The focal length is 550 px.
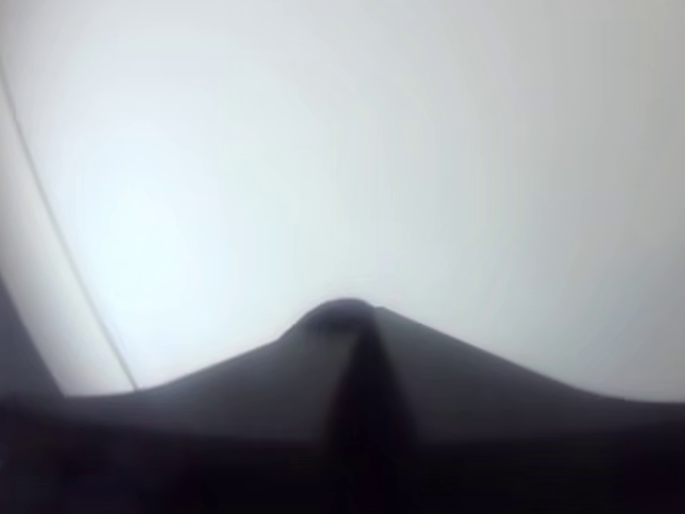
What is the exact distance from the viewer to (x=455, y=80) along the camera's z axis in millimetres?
646

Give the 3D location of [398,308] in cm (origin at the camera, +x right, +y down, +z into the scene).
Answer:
(8.7, 8.1, 84.4)

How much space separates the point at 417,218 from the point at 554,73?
277 millimetres

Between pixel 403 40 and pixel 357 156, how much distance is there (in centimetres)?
18.0

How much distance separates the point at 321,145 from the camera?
781mm

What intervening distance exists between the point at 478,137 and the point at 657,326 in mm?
365

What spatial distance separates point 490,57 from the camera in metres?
0.613

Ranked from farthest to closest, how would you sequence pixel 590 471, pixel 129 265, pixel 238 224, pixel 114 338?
pixel 114 338 → pixel 129 265 → pixel 238 224 → pixel 590 471

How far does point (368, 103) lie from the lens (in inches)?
28.19

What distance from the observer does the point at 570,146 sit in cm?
61.6

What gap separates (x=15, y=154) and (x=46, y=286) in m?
0.405

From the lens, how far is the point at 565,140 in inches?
24.27

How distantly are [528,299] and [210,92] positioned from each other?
0.584 metres

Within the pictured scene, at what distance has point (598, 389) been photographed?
29.29 inches

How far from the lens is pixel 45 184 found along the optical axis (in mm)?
1201

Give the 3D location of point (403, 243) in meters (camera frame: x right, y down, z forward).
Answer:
(0.088, -0.019, 0.788)

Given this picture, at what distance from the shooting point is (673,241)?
23.79 inches

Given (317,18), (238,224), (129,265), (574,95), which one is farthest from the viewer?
(129,265)

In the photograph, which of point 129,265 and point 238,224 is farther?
point 129,265

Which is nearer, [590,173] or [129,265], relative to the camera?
[590,173]

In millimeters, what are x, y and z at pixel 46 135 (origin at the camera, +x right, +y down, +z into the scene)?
(-694, -259, 1115)

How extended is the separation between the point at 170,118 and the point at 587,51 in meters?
0.682

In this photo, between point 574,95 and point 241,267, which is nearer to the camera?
point 574,95
